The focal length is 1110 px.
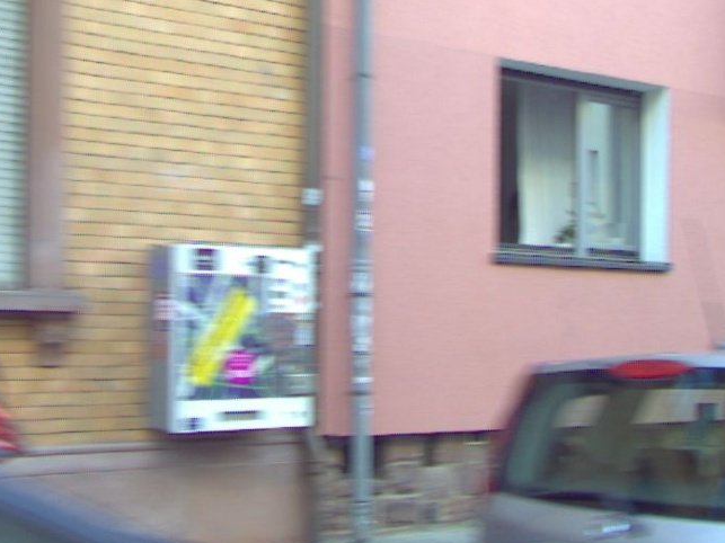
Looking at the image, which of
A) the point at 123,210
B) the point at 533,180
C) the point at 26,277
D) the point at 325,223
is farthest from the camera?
the point at 533,180

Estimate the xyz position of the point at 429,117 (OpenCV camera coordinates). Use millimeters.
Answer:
(412, -990, 7669)

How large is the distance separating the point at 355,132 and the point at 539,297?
2077mm

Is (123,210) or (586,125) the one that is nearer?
(123,210)

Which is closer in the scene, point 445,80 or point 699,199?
point 445,80

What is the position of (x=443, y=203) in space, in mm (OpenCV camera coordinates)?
(516, -441, 7776)

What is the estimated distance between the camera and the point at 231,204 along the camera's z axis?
6.74 meters

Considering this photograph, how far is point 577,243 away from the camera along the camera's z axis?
29.4ft

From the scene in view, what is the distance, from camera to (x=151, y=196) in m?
6.41

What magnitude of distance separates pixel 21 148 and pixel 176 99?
101 centimetres

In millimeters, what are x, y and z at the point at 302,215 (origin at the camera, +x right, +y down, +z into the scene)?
(-399, -338, 7034)

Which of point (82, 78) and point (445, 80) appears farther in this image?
point (445, 80)

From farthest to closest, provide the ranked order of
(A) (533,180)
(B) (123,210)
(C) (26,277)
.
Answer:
(A) (533,180) > (B) (123,210) > (C) (26,277)

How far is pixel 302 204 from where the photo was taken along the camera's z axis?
698 cm

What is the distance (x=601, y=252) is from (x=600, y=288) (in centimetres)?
52

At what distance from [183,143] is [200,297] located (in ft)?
3.19

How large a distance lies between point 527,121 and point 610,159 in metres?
0.93

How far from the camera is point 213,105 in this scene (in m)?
6.67

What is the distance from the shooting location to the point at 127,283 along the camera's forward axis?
20.7 ft

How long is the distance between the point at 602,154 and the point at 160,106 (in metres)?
4.66

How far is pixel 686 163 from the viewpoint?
370 inches

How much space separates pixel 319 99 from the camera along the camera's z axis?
23.5ft

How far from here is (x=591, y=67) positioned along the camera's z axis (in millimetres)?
8718
